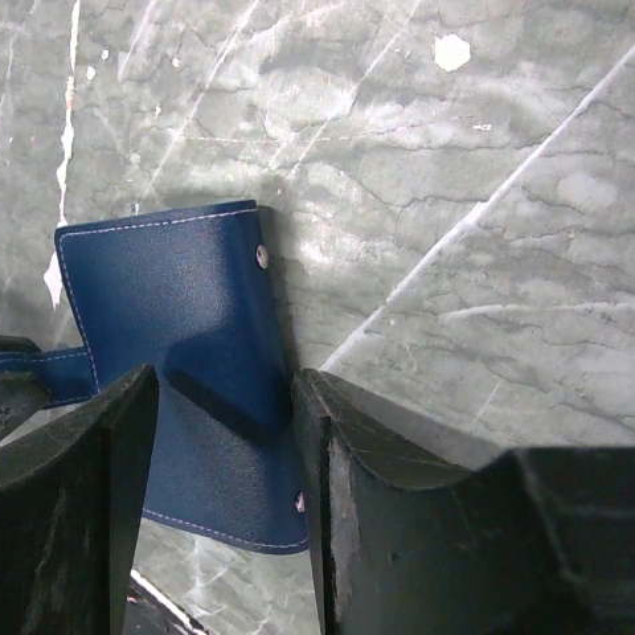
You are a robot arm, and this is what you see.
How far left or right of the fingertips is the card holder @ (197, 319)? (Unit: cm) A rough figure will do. 1 cm left
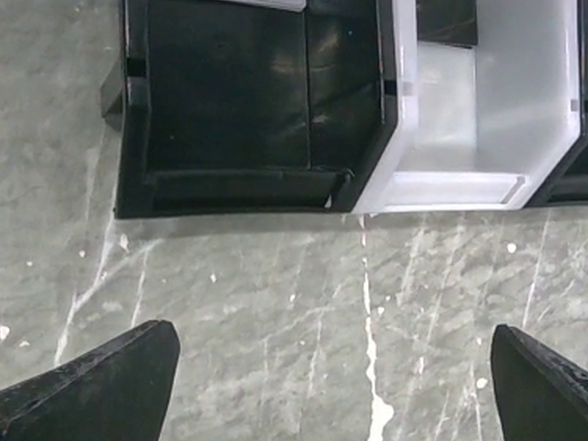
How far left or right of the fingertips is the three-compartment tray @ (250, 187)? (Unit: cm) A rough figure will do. 5 cm left
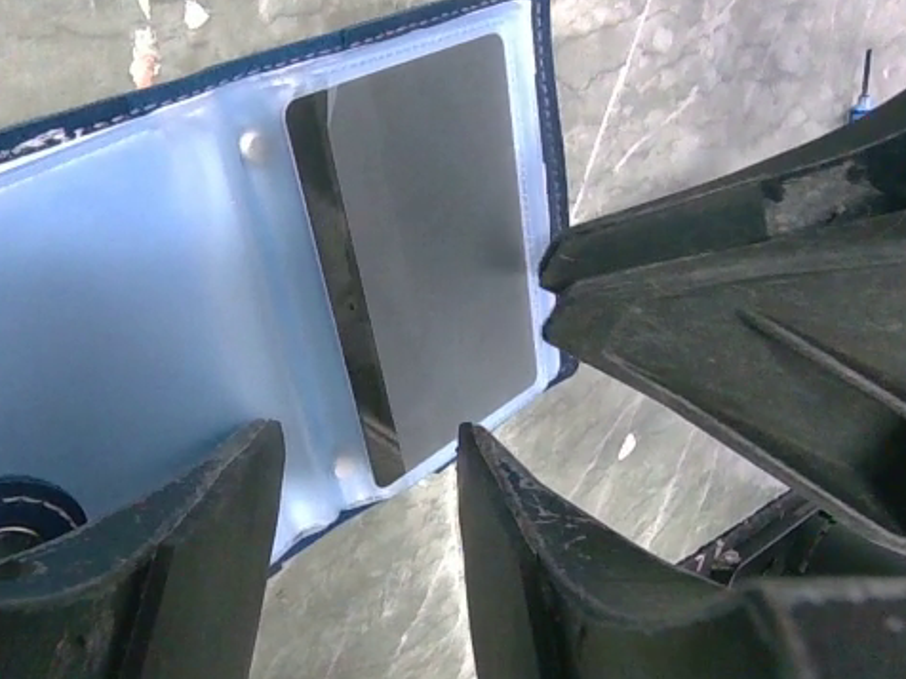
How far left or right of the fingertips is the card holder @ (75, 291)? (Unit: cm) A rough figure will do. 5 cm left
